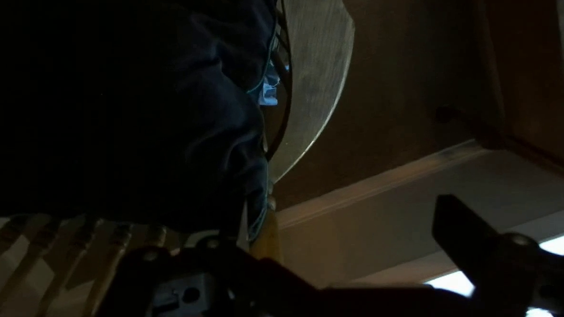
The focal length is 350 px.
1. Estimate how far from the lens the pillow located at (x=160, y=107) is. Answer in cm. Answer in a sentence.
The estimated depth of the pillow located at (x=160, y=107) from the camera is 33.5 centimetres.
2. Estimate how far from the lens the spot at (x=405, y=235) is. Answer in cm. Answer in a sentence.
The estimated depth of the spot at (x=405, y=235) from the camera is 84.6 centimetres.
3. Estimate how far from the lens the spot at (x=367, y=132) is. Answer in cm. Answer in a sentence.
The estimated depth of the spot at (x=367, y=132) from the camera is 107.4 centimetres.
